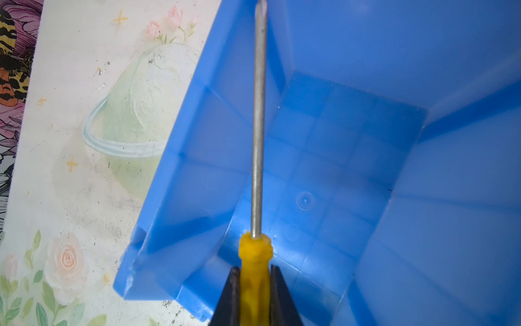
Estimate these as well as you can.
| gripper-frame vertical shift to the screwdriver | up by 2.0 centimetres |
